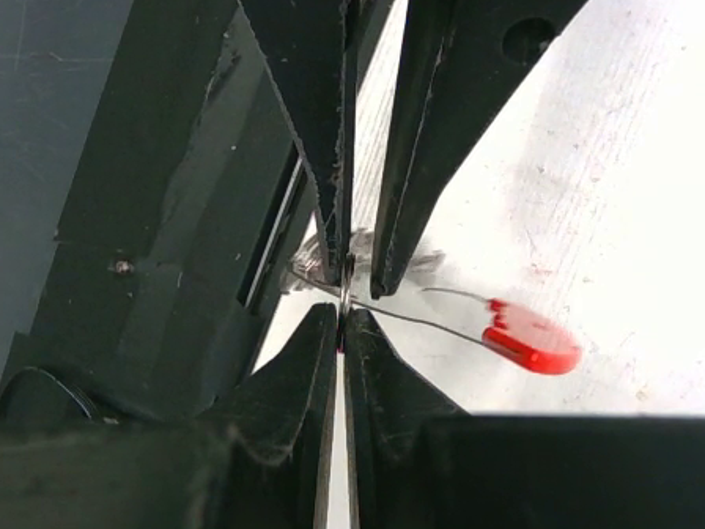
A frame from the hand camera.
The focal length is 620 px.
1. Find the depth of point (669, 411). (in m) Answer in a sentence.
The estimated depth of point (669, 411) from the camera is 0.304m.
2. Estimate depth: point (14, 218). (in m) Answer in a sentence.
Along the camera's viewing axis, point (14, 218) is 0.404m out.
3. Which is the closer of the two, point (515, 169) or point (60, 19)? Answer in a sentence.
Of point (515, 169) and point (60, 19), the one in front from the camera's view is point (515, 169).
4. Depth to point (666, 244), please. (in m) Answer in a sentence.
From where the picture was taken, point (666, 244) is about 0.303m away.
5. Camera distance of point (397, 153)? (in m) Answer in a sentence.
The depth of point (397, 153) is 0.123m.
